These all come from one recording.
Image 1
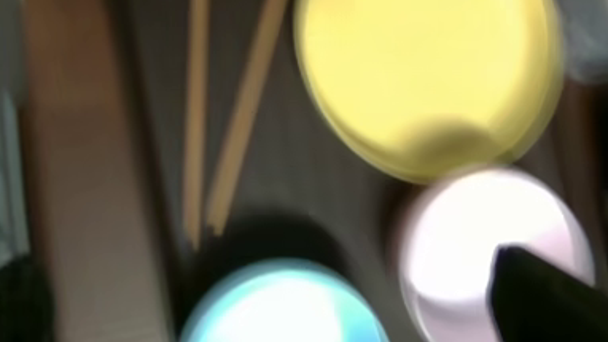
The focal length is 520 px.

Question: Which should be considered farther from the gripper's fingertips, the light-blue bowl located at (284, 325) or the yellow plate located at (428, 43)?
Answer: The yellow plate.

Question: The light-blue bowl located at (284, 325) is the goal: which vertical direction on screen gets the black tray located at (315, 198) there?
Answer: Down.

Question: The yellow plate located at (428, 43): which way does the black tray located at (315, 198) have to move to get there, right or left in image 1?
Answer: Right.

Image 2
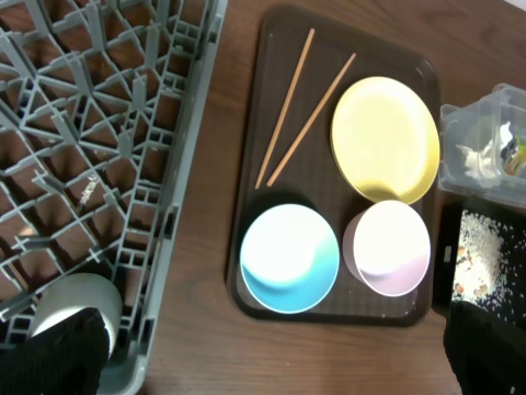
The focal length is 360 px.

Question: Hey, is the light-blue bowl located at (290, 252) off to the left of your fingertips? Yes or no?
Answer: No.

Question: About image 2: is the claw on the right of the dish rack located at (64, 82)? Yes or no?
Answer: Yes.

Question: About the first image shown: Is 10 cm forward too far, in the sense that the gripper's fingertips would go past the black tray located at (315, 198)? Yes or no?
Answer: No.

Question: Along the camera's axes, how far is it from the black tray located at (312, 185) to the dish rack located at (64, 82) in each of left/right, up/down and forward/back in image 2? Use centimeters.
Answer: Left 27.0 cm, up 10.3 cm and back 10.6 cm.

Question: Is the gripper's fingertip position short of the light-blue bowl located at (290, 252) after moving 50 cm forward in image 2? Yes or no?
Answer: No.

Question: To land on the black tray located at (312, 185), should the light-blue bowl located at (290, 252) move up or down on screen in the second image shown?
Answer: Up.

